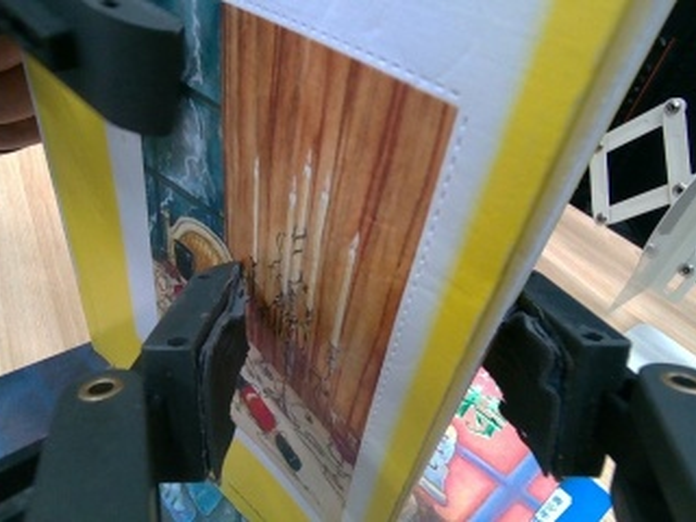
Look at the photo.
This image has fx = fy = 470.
far object pixel <148, 53> vs pixel <151, 212>	Pixel <151, 212>
depth reading for pixel <40, 201>	344 millimeters
pixel <373, 151> vs pixel <35, 349> closest	Pixel <373, 151>
